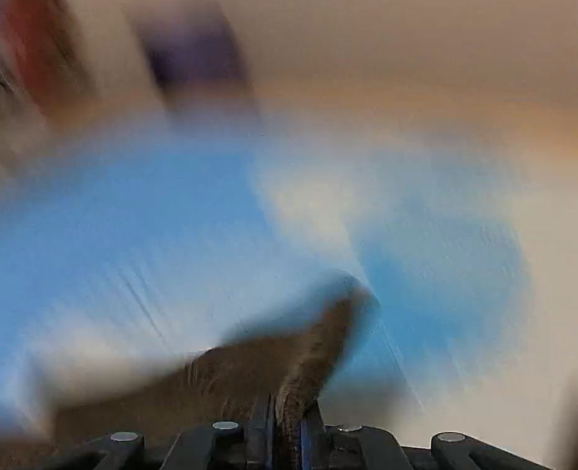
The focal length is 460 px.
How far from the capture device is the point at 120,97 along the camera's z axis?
3.882ft

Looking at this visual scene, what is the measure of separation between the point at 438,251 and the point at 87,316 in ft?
1.04

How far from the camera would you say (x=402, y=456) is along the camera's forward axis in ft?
0.26

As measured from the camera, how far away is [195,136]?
2.521 ft

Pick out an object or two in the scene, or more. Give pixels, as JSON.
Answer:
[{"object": "pants", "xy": [294, 377]}]

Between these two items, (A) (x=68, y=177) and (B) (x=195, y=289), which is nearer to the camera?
(B) (x=195, y=289)

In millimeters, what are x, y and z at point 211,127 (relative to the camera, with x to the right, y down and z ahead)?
(-132, -188, 786)

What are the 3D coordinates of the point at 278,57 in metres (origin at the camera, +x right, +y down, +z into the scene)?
(-0.024, -0.423, 1.048)

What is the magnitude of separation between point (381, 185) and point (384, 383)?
0.866 ft

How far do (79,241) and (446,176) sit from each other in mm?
447

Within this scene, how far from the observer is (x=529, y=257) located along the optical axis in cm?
32.7

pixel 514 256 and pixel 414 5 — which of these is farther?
pixel 414 5

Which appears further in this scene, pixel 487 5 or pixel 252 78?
pixel 252 78

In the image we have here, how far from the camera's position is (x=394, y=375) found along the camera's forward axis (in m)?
0.27

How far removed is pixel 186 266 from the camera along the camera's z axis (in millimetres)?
436

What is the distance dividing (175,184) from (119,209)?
3.39 inches

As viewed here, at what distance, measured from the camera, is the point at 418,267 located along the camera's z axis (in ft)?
1.16

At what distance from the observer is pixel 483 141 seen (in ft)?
1.58
